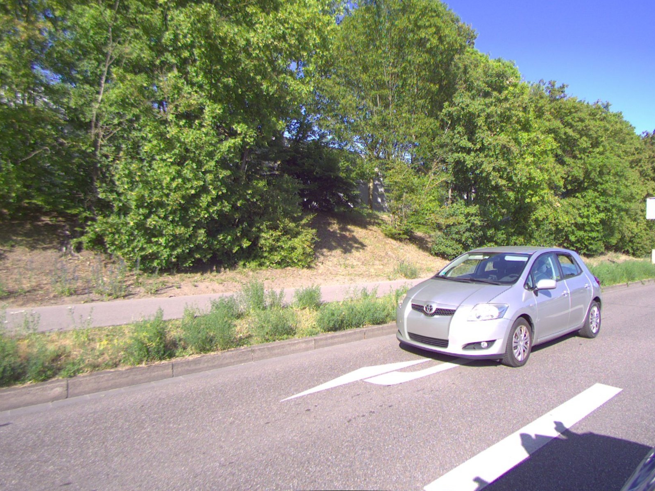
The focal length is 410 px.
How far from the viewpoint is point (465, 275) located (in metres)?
5.94

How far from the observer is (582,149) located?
25705mm

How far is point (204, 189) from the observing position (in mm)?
9836

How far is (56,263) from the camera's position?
29.7 feet

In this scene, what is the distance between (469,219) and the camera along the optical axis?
16.7m

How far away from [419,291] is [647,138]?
4243 cm

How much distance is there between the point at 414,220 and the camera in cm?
1674

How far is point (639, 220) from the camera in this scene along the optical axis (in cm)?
3114

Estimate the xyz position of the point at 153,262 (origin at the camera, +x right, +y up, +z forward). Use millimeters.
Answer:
(-4010, -373, 9576)

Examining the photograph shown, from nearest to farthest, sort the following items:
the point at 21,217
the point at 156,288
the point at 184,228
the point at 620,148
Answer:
the point at 156,288
the point at 184,228
the point at 21,217
the point at 620,148

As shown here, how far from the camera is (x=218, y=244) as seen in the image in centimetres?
1031

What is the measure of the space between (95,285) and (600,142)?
3102cm

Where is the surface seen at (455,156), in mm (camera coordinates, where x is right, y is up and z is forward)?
(5111, 3412, 15947)

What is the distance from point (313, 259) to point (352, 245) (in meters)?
2.49

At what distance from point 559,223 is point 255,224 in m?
16.8

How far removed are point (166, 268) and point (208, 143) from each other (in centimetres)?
310

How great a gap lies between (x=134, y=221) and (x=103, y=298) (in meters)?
1.70

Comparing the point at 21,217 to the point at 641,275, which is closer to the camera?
the point at 21,217

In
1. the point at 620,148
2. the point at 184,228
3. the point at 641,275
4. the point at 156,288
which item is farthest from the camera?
the point at 620,148

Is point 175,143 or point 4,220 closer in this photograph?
point 175,143

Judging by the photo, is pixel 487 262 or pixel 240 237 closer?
pixel 487 262

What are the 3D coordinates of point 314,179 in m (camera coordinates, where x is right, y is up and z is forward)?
(-0.52, 2.64, 16.75)

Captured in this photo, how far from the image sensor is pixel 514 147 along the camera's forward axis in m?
14.9
